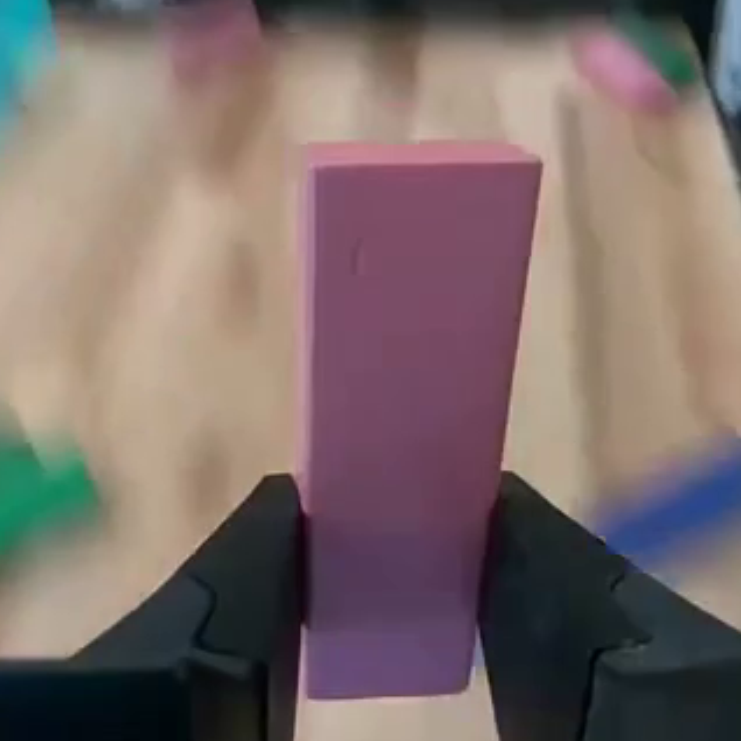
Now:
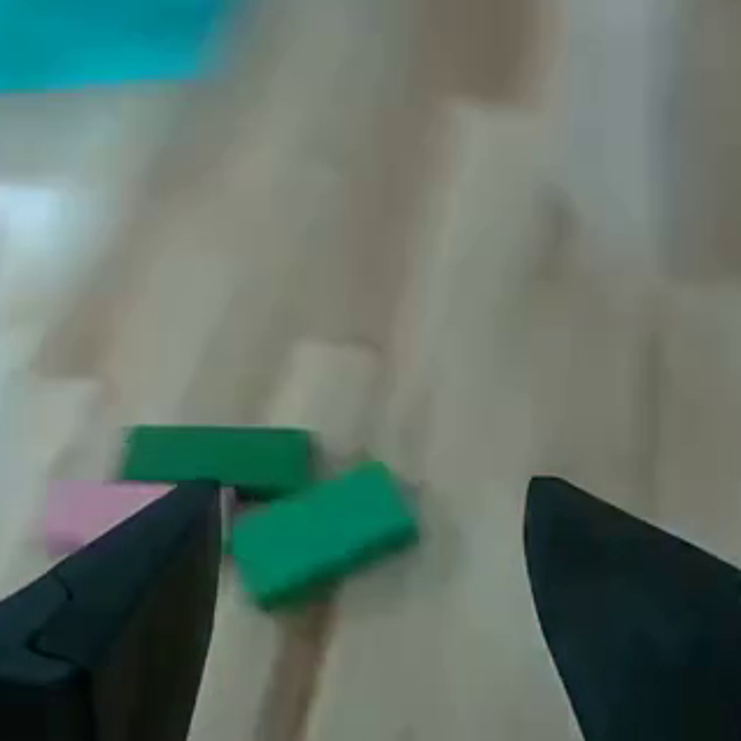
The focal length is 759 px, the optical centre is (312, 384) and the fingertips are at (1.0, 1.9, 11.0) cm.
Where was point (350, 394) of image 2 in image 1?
[57, 401]
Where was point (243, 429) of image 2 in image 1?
out of view
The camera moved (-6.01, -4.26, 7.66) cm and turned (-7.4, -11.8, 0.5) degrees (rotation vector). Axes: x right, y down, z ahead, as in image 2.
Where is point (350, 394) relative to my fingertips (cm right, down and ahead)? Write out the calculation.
In image 1: (57, 401)
Lens distortion: small
Without the rotation = (57, 401) rotated by (7.4, 11.8, -0.5) degrees = (221, 305)
Parallax in x = 221 - 350 = -129 px
Pixels from centre = 221 - 312 = -91 px
Depth = (focal length × move right - pixels from centre × move ahead) / parallax = (759 × (-6.01) - (-91) × 7.66) / (-129) = (-4561.59 - (-697.06)) / (-129) = -3864.53 / (-129) = 30.0 cm
Right of the camera = (x - centre x) × depth / focal length = (350 - 312) × 30.0 / 759 = 1.5 cm
Down from the camera = (y - centre y) × depth / focal length = (394 - 384) × 30.0 / 759 = 0.4 cm
Offset = (right, down, depth) - fingertips = (1.5, 0.4, 30.0) - (1.0, 1.9, 11.0) = (0.5, -1.5, 19.0) cm
Is that point where the fingertips would close? no
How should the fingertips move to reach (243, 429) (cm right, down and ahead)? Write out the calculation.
In image 1: out of view, so can't triangulate
Estimated depth ≈ 28.3 cm
Right of the camera = (x - centre x) × depth / focal length = (243 - 312) × 28.3 / 759 = -2.6 cm
Down from the camera = (y - centre y) × depth / focal length = (429 - 384) × 28.3 / 759 = 1.7 cm
Offset = (right, down, depth) - fingertips = (-2.6, 1.7, 28.3) - (1.0, 1.9, 11.0) = (-3.6, -0.2, 17.3) cm
Is that point where the fingertips would close? no
